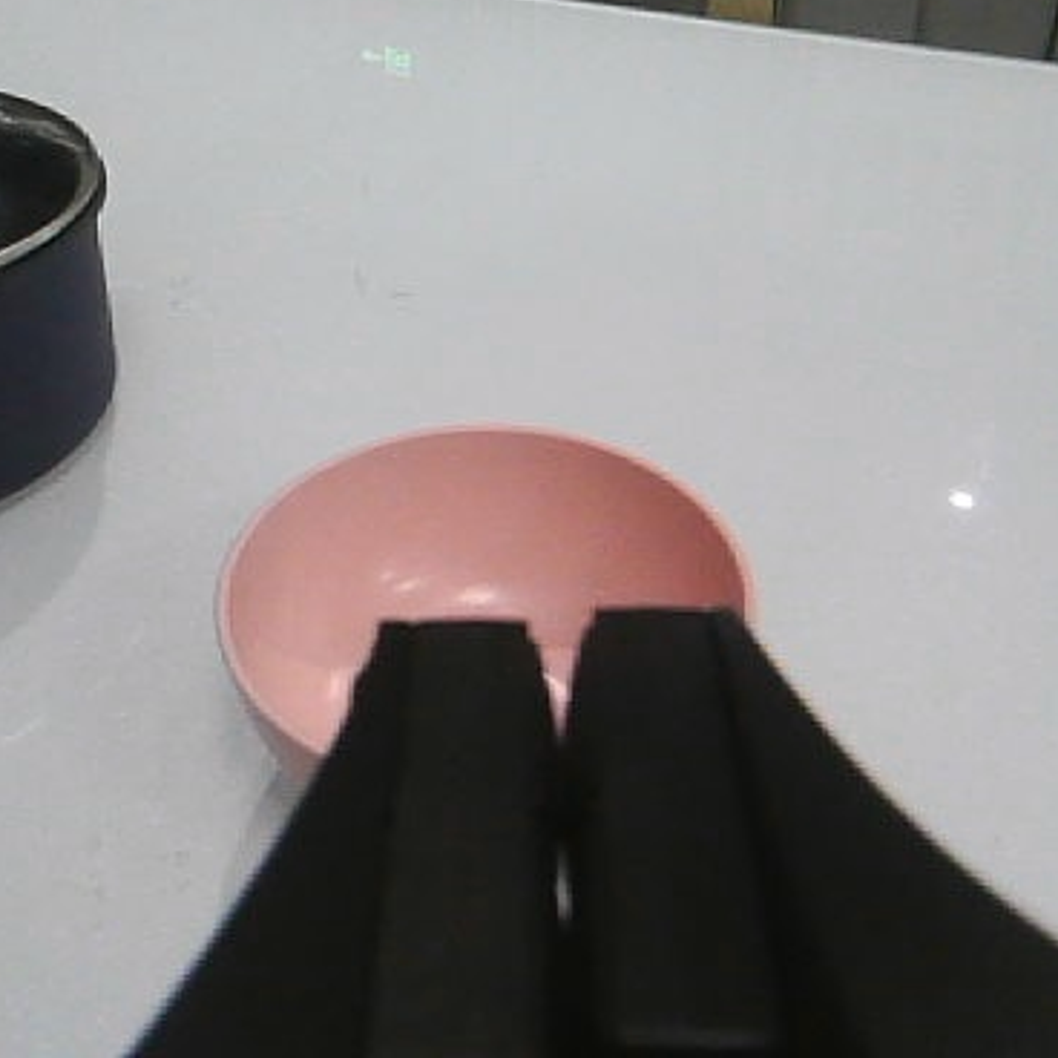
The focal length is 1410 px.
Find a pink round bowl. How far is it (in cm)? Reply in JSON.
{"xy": [513, 524], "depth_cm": 41.8}
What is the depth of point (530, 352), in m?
0.56
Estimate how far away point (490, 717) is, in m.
0.09
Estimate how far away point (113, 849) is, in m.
0.36
